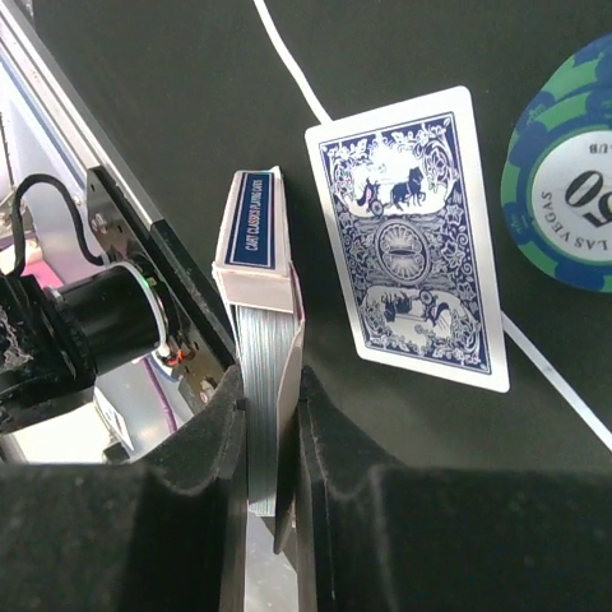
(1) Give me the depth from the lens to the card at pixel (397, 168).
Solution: Its depth is about 14.9 cm.
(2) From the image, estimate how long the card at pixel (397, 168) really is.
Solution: 8.8 cm or so.
